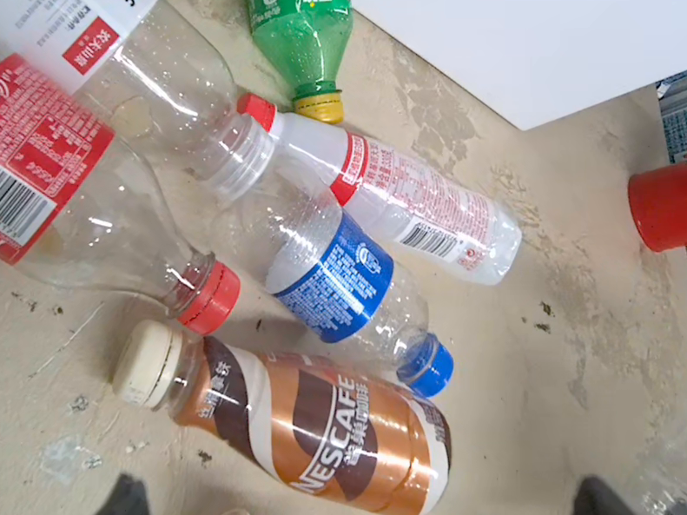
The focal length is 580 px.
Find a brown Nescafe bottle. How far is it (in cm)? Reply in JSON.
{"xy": [338, 432], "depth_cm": 26.2}
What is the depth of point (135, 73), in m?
0.243
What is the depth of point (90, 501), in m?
0.240
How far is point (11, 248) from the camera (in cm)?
21.1
